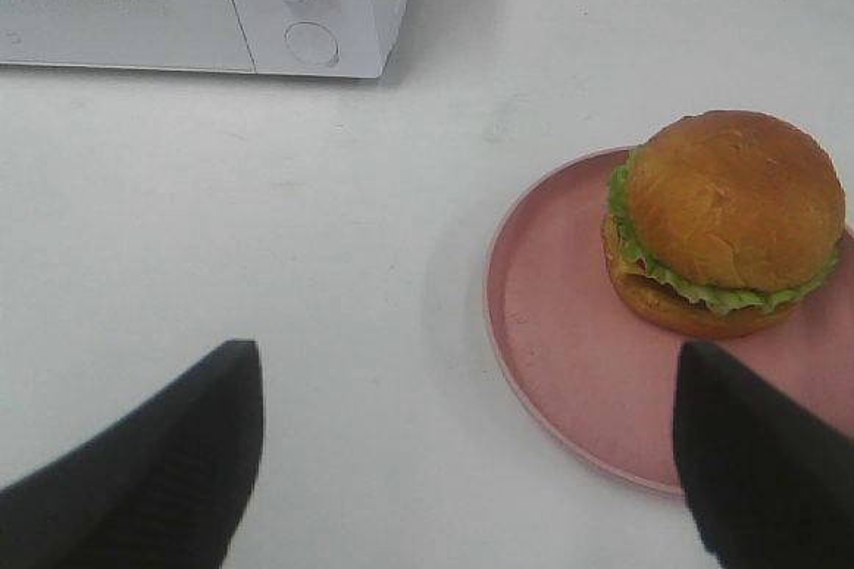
Input: If the burger near 725,222 gets towed away from the middle of the image, which side goes last, right or left?
Output: left
Input: Is the burger near 725,222 more or less of a hazard to an arm working on the right side of the view than to one on the left?
Output: more
